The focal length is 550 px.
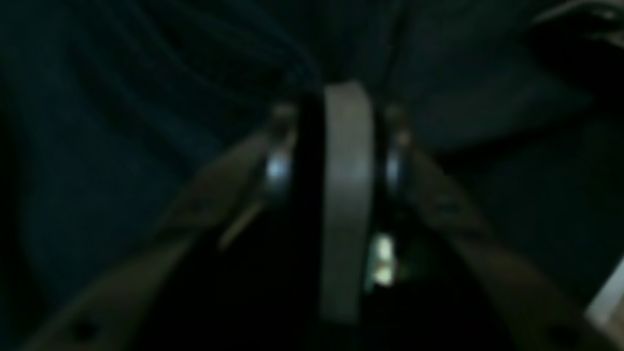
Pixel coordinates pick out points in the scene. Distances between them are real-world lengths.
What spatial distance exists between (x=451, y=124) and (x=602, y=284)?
9.8cm

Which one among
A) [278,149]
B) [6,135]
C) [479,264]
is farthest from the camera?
[6,135]

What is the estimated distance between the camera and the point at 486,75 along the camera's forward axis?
0.739 ft

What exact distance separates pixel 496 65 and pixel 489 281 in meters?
0.177

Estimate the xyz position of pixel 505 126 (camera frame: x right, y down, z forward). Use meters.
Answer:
(0.078, -0.020, 0.220)

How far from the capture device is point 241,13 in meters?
0.183

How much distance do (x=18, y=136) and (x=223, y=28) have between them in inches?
2.72

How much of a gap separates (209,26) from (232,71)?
0.052 ft

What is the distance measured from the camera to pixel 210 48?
0.175 m

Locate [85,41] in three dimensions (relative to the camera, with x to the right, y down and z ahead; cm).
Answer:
(-6.9, -4.1, 16.8)

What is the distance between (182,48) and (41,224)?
0.067 meters

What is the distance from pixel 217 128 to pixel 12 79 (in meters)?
0.061

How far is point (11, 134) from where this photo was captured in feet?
0.529

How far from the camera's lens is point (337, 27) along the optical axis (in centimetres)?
21.0

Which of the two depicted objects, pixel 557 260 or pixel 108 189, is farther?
pixel 557 260

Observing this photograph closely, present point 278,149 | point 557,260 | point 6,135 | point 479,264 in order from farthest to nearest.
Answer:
point 557,260 → point 6,135 → point 278,149 → point 479,264

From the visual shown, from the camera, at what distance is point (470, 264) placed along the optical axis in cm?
7.5

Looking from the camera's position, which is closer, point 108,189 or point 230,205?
point 230,205

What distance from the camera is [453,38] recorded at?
0.222m

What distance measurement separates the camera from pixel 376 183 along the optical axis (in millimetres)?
103

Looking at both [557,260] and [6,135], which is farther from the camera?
[557,260]

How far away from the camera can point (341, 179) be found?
0.337 feet

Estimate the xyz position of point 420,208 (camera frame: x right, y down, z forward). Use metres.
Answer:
(0.018, 0.005, 0.089)
